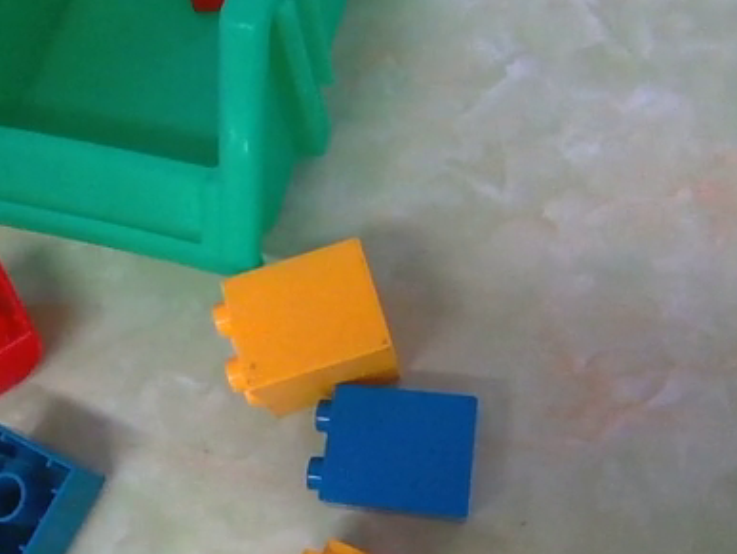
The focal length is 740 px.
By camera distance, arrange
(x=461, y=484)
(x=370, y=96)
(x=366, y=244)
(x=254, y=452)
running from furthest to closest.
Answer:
(x=370, y=96) → (x=366, y=244) → (x=254, y=452) → (x=461, y=484)

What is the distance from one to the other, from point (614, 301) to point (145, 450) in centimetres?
14.3

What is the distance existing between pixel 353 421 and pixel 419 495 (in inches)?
1.02

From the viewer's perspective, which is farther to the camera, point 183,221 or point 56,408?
point 56,408

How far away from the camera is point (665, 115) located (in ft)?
0.77

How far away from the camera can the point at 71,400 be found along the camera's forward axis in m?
0.22

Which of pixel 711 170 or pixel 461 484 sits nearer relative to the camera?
pixel 461 484

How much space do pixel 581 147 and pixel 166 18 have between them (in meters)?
0.15

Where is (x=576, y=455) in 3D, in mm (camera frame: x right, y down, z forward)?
(57, 49, 198)

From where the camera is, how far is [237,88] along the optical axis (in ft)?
0.58

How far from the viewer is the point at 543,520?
0.19 meters

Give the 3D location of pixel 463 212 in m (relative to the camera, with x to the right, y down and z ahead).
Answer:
(0.029, -0.019, 0.231)

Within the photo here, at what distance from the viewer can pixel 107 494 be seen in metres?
0.21

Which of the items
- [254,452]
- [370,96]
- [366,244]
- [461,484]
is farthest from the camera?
[370,96]

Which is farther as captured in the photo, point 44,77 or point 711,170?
point 44,77

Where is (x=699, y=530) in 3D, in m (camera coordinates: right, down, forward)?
(0.087, 0.066, 0.187)

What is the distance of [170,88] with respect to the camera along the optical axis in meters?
0.26

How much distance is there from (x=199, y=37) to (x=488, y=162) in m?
0.11

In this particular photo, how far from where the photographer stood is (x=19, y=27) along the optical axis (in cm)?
25.4

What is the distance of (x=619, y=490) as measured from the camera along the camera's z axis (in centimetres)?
19.4

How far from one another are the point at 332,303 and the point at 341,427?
33 mm

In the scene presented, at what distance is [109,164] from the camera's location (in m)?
0.20

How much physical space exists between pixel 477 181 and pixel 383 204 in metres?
0.03
